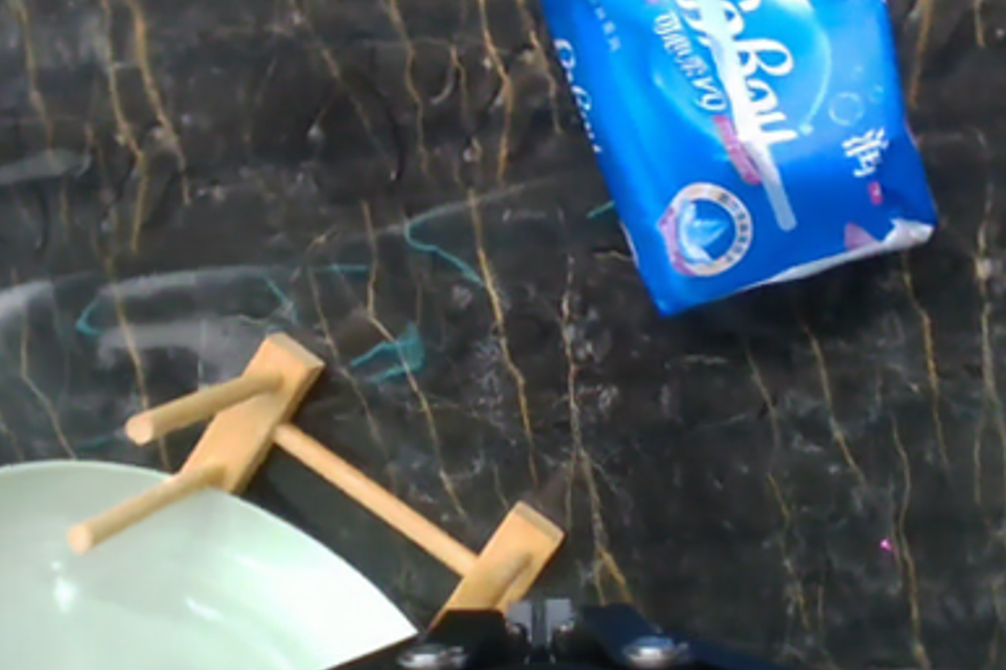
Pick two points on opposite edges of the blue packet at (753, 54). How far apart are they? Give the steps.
Actual size ≈ 10.2 cm
Edge pixels: (578, 104), (886, 17)
Apparent size = √((886 - 578)² + (104 - 17)²) = 320 px
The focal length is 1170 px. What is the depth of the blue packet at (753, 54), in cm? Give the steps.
Distance from the camera = focal length × actual size / apparent size = 1170 × 10.2 / 320 = 37.3 cm
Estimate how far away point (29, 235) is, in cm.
46.8
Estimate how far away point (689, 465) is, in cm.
43.4
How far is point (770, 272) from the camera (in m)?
0.380
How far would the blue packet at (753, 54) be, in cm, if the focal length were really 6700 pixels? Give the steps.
Distance from the camera = focal length × actual size / apparent size = 6700 × 10.2 / 320 = 213.6 cm
